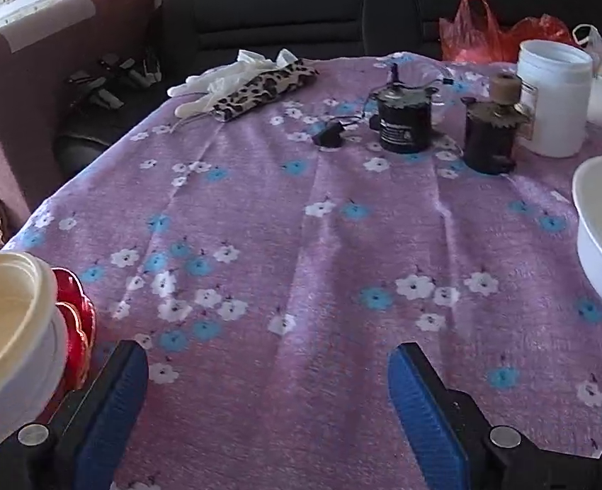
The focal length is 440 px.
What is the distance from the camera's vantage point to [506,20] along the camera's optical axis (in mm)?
1153

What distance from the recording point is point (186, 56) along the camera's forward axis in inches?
59.79

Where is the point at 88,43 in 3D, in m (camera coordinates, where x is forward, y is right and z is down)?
(1.325, -0.762, -0.734)

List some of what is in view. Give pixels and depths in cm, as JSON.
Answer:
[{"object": "purple flower cloth", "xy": [274, 240], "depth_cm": 35.5}, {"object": "dark sofa", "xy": [345, 6], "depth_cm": 132.3}, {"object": "white jar", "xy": [554, 98], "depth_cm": 36.0}, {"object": "spotted pouch", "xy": [267, 91], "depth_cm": 56.8}]

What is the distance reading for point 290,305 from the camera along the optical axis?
11.97 inches

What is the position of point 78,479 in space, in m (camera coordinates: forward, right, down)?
(0.063, -0.039, 0.043)

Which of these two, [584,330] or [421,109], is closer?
[584,330]

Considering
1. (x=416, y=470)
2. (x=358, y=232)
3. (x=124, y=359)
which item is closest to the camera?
(x=124, y=359)

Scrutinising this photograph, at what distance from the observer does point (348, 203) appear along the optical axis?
1.231 feet

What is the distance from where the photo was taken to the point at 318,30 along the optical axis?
1375 mm

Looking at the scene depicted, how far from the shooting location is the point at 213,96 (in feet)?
1.90

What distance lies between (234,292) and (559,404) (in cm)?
23.9

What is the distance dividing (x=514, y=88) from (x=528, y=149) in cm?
9.0

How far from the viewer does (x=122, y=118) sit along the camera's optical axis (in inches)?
50.74

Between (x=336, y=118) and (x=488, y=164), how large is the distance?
204 mm

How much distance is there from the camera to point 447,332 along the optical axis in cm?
26.8

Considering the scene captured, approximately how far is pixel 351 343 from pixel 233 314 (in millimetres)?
88
